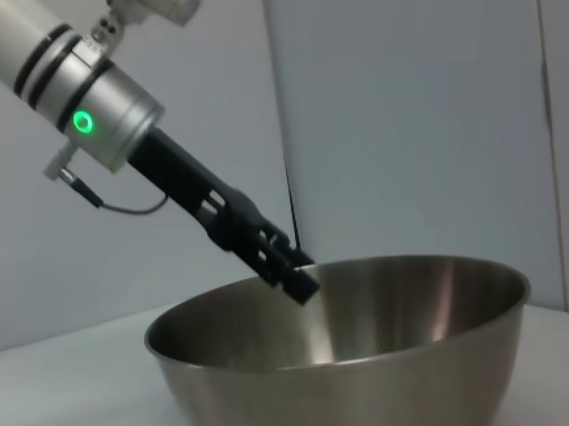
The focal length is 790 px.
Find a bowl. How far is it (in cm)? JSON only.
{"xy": [371, 386], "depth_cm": 39.5}
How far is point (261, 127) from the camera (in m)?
0.940
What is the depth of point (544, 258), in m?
0.657
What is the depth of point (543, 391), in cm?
54.0
